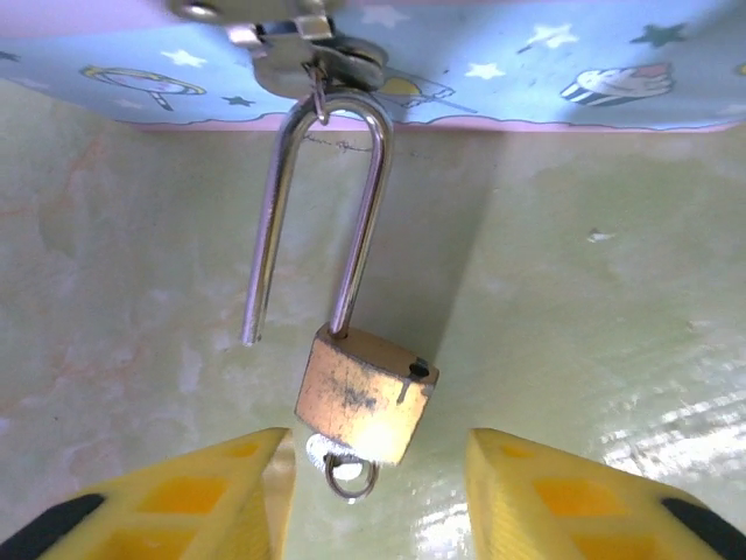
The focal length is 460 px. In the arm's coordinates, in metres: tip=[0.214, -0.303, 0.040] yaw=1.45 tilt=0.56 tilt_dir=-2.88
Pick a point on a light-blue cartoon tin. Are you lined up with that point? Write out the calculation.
Light-blue cartoon tin: pixel (525, 70)
Spot straight below the gripper: (387, 411)
Offset right in the picture ≈ 0.027 m
Offset up in the picture ≈ 0.065 m
Picture right, in the arm's axes = (cos(yaw), sin(yaw)) = (cos(1.45), sin(1.45)) = (0.121, 0.993)
Picture up, in the arm's axes = (-sin(yaw), cos(yaw)) = (-0.993, 0.121)
Move = offset right × picture right + offset up × picture up = 0.027 × (0.121, 0.993) + 0.065 × (-0.993, 0.121) = (-0.061, 0.035) m
Goal = tip + move = (0.214, -0.303) + (-0.061, 0.035) = (0.153, -0.268) m
Length of the move = √((-0.061)² + 0.035²) = 0.070 m
Lined up (within 0.02 m)? 0.070 ≥ 0.02, so no
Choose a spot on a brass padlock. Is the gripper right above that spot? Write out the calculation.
Brass padlock: pixel (364, 394)
Spot straight below the gripper: (387, 411)
Offset right in the picture ≈ -0.005 m
Offset up in the picture ≈ 0.003 m
Picture right, in the arm's axes = (cos(yaw), sin(yaw)) = (cos(1.45), sin(1.45)) = (0.121, 0.993)
Picture up, in the arm's axes = (-sin(yaw), cos(yaw)) = (-0.993, 0.121)
Move = offset right × picture right + offset up × picture up = -0.005 × (0.121, 0.993) + 0.003 × (-0.993, 0.121) = (-0.004, -0.005) m
Goal = tip + move = (0.214, -0.303) + (-0.004, -0.005) = (0.210, -0.308) m
Length of the move = √((-0.004)² + (-0.005)²) = 0.006 m
Lined up (within 0.02 m)? 0.006 < 0.02, so yes
